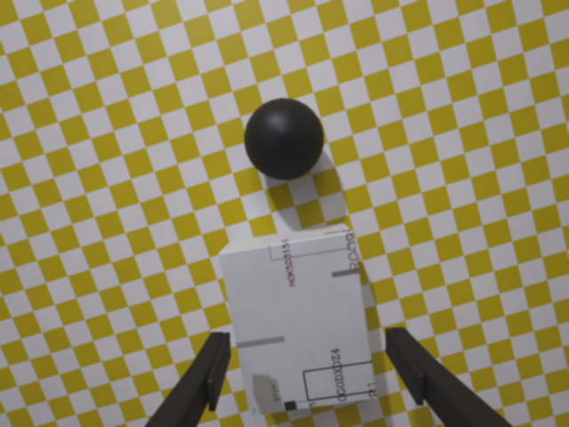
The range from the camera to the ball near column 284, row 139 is 5.6 in.
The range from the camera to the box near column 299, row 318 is 6.4 in.
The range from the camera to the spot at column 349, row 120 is 7.2 in.
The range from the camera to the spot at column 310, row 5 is 6.9 in.
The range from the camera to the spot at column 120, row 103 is 7.2 in.
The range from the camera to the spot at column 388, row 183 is 7.3 in.
